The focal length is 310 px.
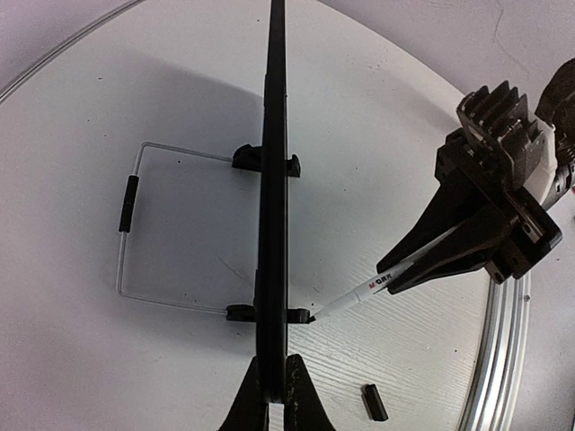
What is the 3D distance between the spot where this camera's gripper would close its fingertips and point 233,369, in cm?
17.3

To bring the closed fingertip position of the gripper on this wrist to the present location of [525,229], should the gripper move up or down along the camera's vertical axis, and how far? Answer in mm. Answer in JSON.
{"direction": "up", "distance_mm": 40}

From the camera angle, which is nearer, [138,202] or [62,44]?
[138,202]

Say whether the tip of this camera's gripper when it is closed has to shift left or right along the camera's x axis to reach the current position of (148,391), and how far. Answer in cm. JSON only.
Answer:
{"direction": "left", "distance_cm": 11.0}

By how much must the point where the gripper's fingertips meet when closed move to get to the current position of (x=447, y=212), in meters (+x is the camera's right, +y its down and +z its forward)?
(0.100, -0.050, 0.070)

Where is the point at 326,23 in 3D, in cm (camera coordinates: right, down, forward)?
(9.1, -36.1, 51.4)

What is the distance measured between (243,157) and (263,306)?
26.5 cm

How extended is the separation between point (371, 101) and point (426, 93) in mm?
160

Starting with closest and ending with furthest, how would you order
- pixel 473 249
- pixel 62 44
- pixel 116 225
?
pixel 473 249, pixel 116 225, pixel 62 44

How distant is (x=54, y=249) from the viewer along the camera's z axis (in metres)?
0.231

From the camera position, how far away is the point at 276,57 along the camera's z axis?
0.089 m

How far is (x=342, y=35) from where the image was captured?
0.510m

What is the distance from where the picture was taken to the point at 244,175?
1.053 feet

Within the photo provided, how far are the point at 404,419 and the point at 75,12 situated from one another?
0.720m

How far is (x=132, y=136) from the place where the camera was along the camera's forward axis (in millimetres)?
303

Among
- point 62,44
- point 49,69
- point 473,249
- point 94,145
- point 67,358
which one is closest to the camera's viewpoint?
point 473,249

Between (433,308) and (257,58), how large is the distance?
410 mm

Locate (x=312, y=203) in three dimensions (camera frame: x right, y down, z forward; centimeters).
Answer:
(3.5, -0.7, 33.0)

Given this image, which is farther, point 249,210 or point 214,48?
point 214,48

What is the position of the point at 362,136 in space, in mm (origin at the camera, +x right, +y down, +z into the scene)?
(113, -101, 399)

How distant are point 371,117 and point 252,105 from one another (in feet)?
0.586

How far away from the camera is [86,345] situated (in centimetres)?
20.9

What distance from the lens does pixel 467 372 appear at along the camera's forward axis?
0.967ft

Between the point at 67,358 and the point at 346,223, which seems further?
the point at 346,223

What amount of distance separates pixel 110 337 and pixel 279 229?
0.767 feet

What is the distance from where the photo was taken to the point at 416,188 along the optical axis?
389mm

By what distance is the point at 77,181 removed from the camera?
0.866ft
